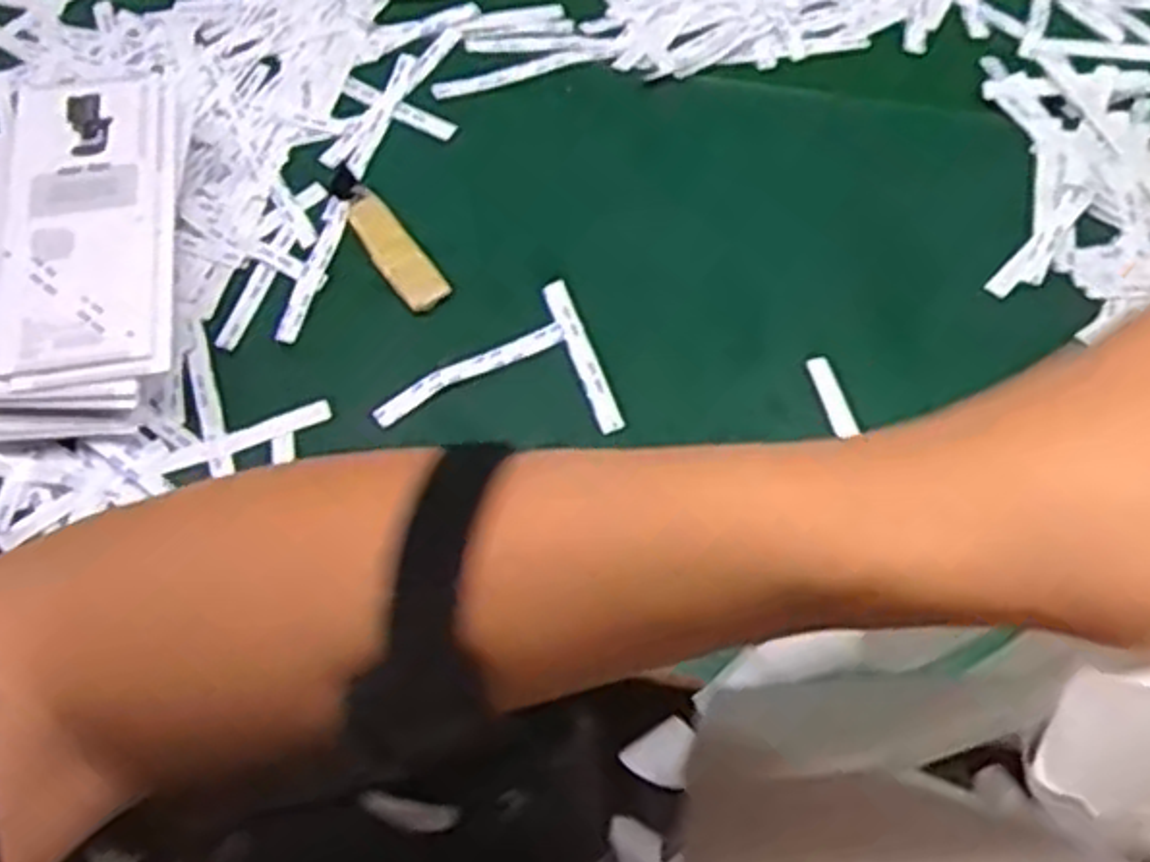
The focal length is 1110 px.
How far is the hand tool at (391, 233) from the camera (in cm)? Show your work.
Edges: (333, 177), (437, 306)
Real span across the line of sight ≈ 8.7 cm
Span in the image = √((437 - 333)² + (306 - 177)²) = 166 px
Distance = focal length × real span / span in the image = 1110 × 8.7 / 166 = 58.2 cm
